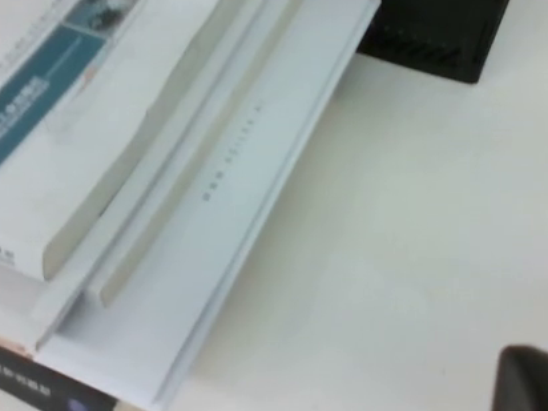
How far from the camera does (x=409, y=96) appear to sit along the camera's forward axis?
15.00 inches

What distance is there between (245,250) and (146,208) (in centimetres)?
3.8

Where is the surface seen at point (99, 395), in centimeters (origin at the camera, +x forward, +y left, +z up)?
(26.3, 5.7, -6.2)

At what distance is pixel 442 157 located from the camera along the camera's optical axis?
0.361m

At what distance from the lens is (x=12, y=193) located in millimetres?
249

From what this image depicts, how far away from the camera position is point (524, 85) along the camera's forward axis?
0.386m

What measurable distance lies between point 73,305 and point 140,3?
0.116 meters

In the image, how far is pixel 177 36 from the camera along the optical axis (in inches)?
11.50

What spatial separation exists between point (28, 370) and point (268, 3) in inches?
6.83

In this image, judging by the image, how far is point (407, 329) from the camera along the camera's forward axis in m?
0.316

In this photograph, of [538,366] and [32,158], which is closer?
[538,366]

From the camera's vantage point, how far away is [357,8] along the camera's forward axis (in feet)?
1.162

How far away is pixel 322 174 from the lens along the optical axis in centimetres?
35.4

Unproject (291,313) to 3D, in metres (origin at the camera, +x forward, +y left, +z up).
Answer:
(0.318, -0.007, -0.042)

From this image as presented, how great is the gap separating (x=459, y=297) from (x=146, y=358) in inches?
5.26

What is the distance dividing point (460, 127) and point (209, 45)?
0.130m

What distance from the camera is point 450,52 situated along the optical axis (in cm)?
37.6

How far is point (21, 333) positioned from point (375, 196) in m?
0.169

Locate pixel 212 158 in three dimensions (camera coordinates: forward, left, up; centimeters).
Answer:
(30.3, 2.3, 1.8)

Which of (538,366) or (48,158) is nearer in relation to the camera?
(538,366)

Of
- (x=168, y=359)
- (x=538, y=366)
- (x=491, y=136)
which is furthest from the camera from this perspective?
(x=491, y=136)

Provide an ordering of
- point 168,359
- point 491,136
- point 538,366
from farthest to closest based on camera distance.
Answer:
1. point 491,136
2. point 168,359
3. point 538,366
